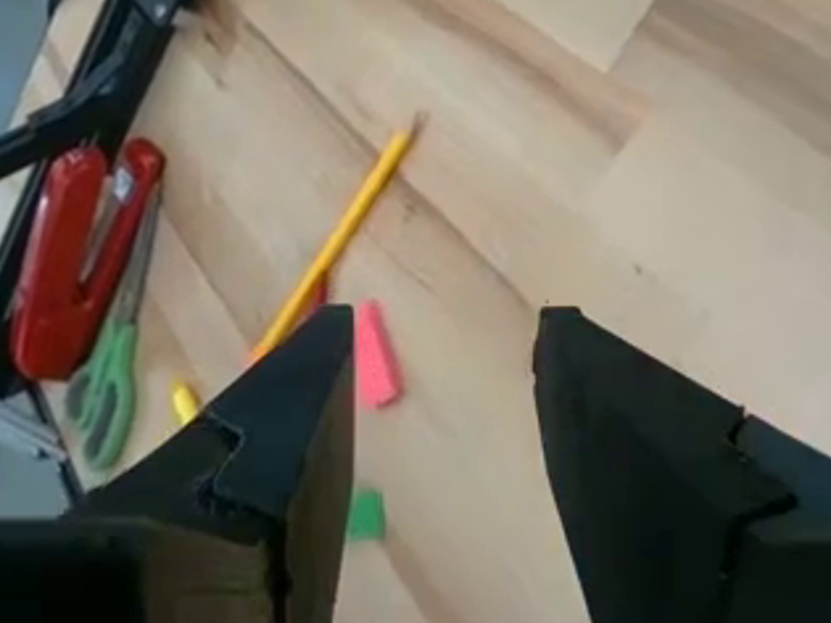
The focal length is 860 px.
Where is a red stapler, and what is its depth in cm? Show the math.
Location: (91, 215)
Edges: (30, 236), (119, 271)
Span in pixels = √((119 − 30)² + (271 − 236)²) = 96 px
True span ≈ 6.1 cm
Distance = focal length × true span ÷ span in pixels = 860 × 6.1 ÷ 96 = 54.6 cm
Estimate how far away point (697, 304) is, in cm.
30.6
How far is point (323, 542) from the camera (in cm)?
7.8
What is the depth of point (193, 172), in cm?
54.6
